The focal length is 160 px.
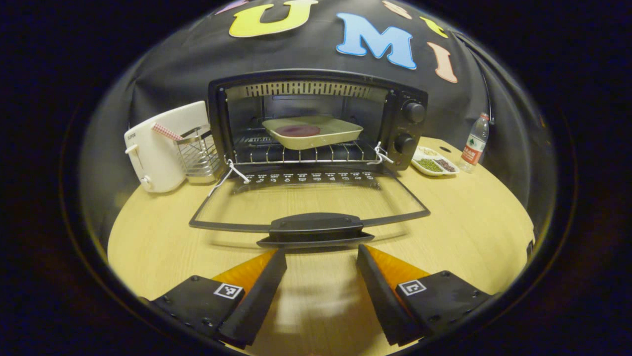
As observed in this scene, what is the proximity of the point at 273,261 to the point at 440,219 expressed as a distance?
0.262 meters

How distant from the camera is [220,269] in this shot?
5.06 inches

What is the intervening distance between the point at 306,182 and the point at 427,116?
676 millimetres

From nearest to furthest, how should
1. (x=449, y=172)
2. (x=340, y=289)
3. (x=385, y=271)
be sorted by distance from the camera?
(x=385, y=271), (x=340, y=289), (x=449, y=172)

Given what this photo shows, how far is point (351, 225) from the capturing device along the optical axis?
5.66 inches

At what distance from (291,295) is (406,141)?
294mm

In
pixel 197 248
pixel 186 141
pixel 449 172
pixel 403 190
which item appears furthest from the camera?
pixel 449 172

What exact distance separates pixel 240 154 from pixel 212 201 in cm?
11.3

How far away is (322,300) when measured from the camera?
0.357ft

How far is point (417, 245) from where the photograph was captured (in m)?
0.161

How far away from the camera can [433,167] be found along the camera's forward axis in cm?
32.4

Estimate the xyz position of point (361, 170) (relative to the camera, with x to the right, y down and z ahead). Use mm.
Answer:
(86, -17, 293)

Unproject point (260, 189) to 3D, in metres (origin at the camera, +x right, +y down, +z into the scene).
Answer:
(-0.096, 0.023, 0.260)

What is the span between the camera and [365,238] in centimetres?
14.5

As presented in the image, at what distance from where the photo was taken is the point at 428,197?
24.8cm

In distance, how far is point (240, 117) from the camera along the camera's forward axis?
0.265m

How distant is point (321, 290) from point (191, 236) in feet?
0.635

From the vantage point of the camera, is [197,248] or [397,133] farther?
[397,133]

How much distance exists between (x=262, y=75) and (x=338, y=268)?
28.3 centimetres

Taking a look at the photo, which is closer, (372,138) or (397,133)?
(397,133)

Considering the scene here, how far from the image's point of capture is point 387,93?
0.196 meters

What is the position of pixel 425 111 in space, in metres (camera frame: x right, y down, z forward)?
(0.191, -0.134, 0.205)

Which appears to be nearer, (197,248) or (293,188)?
(197,248)
